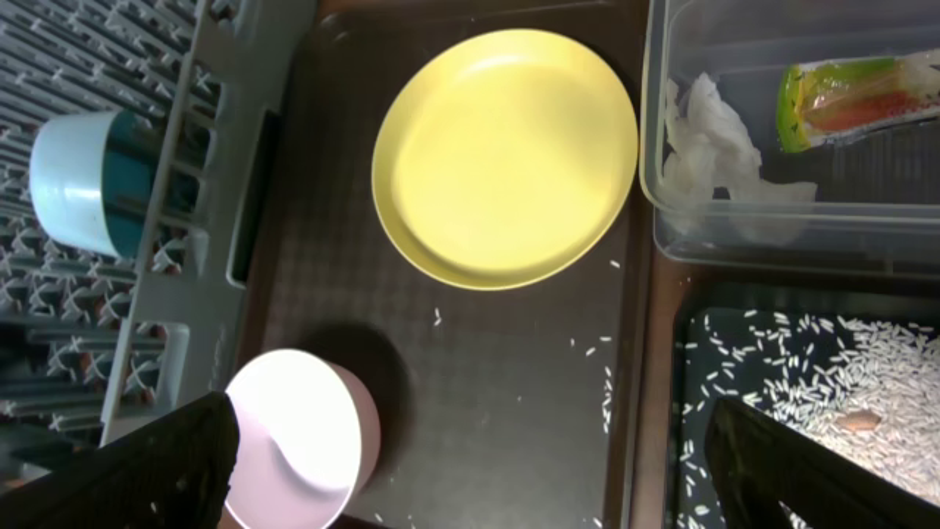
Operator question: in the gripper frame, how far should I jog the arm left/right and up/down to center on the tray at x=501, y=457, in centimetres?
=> Aligning the claw with the tray at x=501, y=457 in the gripper frame takes 2.2 centimetres to the right and 16.7 centimetres down.
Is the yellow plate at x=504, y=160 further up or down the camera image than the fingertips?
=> In the camera image, the yellow plate at x=504, y=160 appears further up.
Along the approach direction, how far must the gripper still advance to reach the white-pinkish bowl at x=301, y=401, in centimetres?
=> Roughly 20.3 centimetres.
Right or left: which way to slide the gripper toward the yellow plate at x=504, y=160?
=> I'm going with right.
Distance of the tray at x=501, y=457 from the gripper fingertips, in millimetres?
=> That's about 226 millimetres.
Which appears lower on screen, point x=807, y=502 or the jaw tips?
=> In the photo, point x=807, y=502 appears lower than the jaw tips.
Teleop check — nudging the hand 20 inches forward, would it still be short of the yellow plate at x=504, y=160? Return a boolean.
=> false
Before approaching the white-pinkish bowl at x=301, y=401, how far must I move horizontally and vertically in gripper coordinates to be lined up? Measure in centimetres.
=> Go 12.2 centimetres to the left and 16.8 centimetres down.
